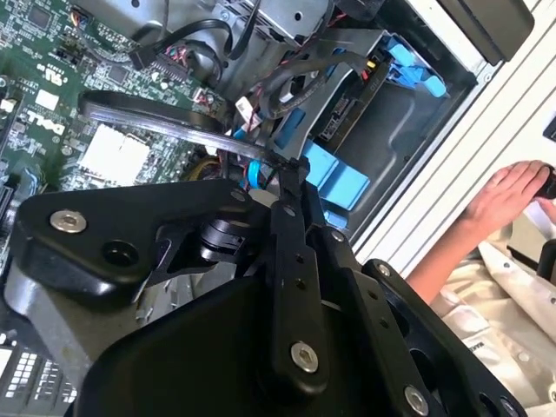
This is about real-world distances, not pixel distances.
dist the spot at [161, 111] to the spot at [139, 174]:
0.185 m
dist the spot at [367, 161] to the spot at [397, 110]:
0.044 m
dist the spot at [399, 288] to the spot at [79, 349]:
0.087 m
